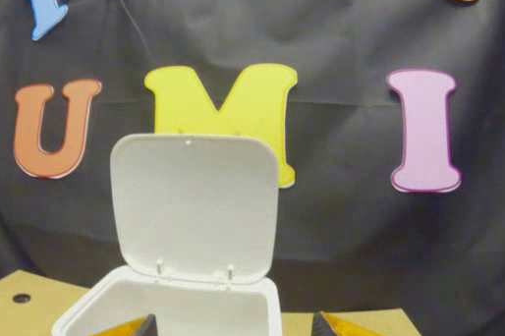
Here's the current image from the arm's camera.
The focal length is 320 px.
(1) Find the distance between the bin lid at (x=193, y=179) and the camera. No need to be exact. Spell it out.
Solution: three hundred thirty-nine millimetres
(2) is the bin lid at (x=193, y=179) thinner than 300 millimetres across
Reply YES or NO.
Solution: YES
